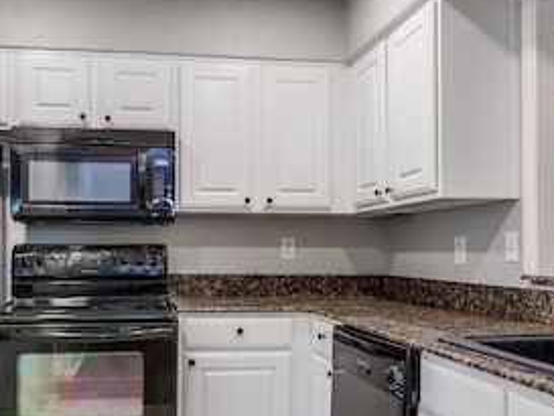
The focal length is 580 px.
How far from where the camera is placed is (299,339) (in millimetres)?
2563

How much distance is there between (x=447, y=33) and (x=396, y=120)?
16.4 inches

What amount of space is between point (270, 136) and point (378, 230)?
2.81 feet

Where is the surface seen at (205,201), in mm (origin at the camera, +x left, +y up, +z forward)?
(357, 23, 2851)

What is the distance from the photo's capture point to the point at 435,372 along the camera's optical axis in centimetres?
156

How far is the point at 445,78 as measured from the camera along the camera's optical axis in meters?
2.24

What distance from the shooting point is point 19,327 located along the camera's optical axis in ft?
7.03

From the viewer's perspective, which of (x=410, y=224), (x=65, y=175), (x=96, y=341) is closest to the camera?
(x=96, y=341)

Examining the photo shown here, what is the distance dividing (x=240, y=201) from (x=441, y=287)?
102 cm

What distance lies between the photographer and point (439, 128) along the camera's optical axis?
87.5 inches

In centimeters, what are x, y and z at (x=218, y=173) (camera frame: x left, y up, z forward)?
(30, 16, 288)

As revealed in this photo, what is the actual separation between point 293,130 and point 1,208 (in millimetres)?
1499

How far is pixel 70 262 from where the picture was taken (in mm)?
2809

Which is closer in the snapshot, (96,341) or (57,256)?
(96,341)

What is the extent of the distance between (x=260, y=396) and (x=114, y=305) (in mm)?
766

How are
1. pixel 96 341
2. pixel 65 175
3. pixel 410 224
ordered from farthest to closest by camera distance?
pixel 410 224, pixel 65 175, pixel 96 341

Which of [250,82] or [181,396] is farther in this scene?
[250,82]

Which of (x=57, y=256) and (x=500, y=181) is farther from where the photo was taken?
(x=57, y=256)

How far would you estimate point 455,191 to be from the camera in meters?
2.21

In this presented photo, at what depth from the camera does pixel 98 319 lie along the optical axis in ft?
7.31

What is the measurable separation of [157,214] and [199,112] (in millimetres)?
563

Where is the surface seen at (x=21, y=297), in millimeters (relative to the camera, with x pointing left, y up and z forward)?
(1256, -439, 2732)

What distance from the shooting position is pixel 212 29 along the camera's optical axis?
2.96m
